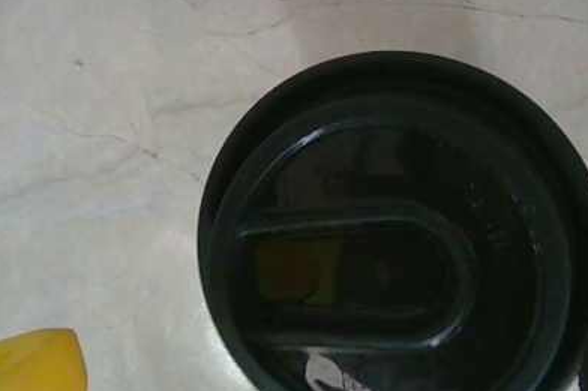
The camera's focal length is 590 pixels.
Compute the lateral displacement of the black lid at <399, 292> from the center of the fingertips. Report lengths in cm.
Right 1.3cm.
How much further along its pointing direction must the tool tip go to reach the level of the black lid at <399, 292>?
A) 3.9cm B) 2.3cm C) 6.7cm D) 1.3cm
B
